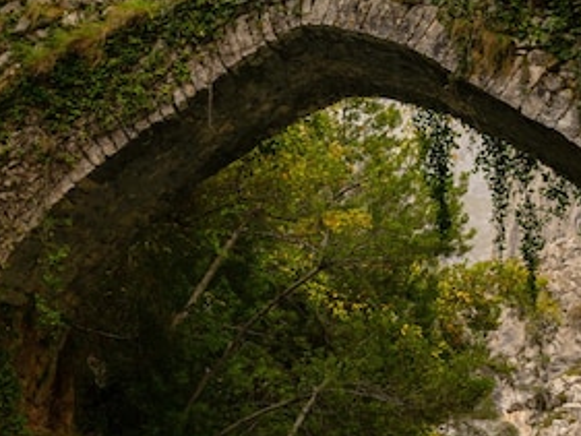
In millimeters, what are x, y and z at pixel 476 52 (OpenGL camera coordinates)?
(1340, 1186, -7253)

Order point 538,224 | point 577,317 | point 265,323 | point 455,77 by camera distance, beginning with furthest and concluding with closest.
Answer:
point 577,317
point 265,323
point 538,224
point 455,77

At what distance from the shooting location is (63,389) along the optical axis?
879cm

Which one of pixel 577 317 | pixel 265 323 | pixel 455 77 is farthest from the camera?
pixel 577 317

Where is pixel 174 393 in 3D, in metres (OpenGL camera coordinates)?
(-1.07, -1.63, -9.34)

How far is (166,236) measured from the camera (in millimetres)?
9790

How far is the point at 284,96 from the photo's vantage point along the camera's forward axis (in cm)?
835

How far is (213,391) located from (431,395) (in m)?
2.28

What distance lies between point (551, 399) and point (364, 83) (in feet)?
122

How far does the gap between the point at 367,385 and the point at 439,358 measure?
2.69 m

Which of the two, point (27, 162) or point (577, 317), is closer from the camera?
point (27, 162)

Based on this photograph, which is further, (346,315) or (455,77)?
(346,315)

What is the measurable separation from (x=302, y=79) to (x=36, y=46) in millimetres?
2126

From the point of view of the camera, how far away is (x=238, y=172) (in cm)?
1021

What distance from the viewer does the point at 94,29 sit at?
26.7ft

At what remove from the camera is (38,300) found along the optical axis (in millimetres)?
7457

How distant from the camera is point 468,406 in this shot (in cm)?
1060

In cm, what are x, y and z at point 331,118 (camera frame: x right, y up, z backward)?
(56, 133, -1365)

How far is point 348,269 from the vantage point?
11557 mm

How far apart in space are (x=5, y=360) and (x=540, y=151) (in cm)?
440

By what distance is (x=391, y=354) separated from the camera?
1062 cm

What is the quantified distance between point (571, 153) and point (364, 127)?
6.72 metres

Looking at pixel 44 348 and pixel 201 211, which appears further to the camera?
pixel 201 211
